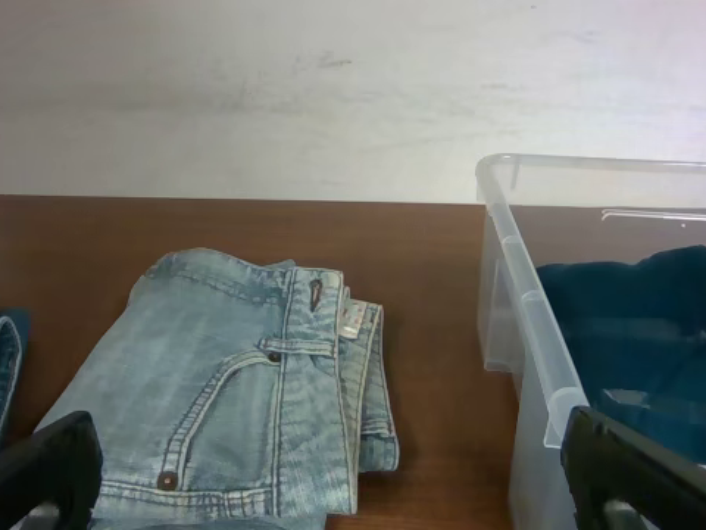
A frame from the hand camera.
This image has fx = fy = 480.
Query: Does the light blue jeans at (224, 384) lie left or right of the jaws?
Result: left
Query: Work out how far the light blue jeans at (224, 384) is from the camera's viewpoint. (in mm) Just the number.
Result: 297
Query: Tell me which way, left or right, the TCP should go for the container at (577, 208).
Result: right
Query: How far forward along the gripper's axis does the container sit relative to the gripper's fingertips in mm? Just the number.
Result: 272
